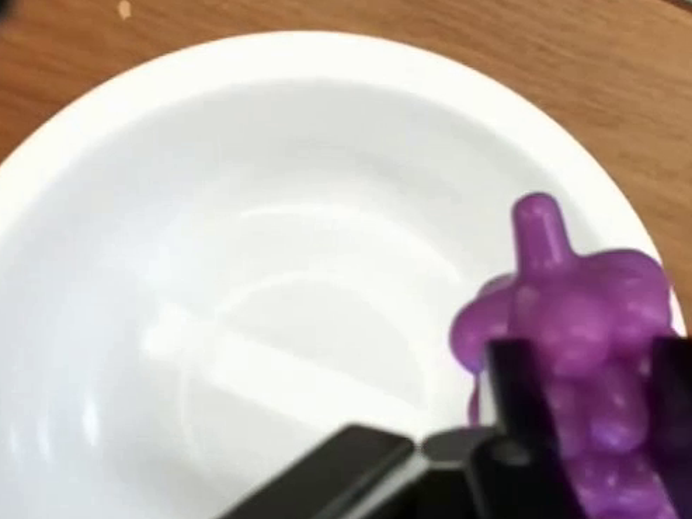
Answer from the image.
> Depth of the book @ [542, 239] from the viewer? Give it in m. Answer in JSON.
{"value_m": null}
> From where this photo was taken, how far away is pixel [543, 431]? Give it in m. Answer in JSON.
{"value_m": 0.133}
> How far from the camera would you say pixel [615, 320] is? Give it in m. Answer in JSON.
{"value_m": 0.165}
